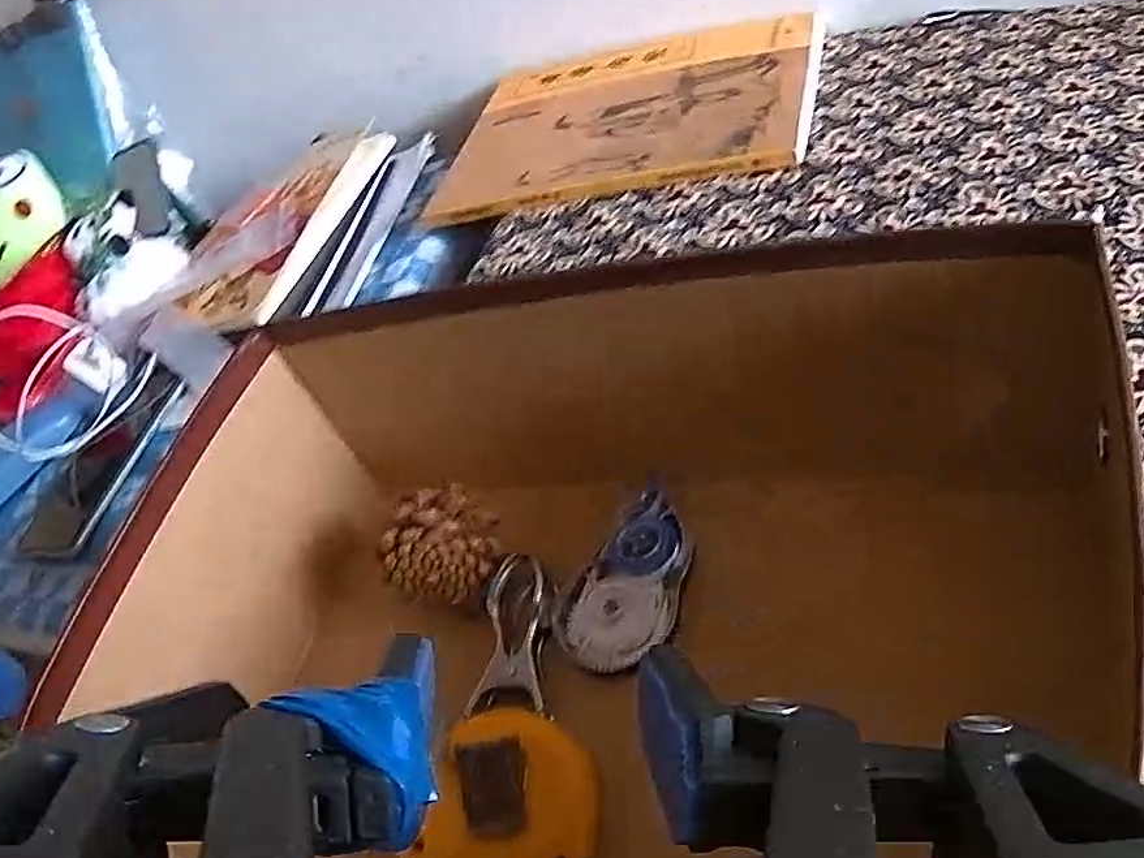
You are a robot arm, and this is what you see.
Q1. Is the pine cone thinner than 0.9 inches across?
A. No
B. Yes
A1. A.

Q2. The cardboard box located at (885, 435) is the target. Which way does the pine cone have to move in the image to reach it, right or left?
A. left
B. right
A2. B.

